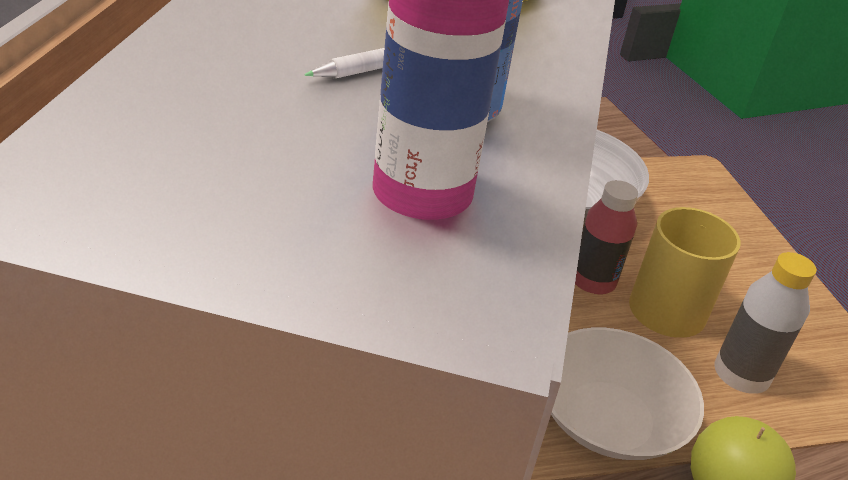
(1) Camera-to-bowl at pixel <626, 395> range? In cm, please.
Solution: The depth is 71.5 centimeters.
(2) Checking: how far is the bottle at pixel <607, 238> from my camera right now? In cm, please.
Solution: I'd say 77.6 centimeters.
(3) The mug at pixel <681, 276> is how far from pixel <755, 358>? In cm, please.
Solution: Around 9.0 centimeters, point to point.
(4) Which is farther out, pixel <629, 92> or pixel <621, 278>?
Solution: Pixel <629, 92> is deeper.
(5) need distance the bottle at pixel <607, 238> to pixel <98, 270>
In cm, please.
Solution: Somewhere around 55.0 centimeters.
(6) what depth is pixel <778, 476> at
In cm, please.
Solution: It's roughly 60.4 centimeters from the lens.
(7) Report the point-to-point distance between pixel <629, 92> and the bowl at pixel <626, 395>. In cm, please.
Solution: Roughly 257.2 centimeters.
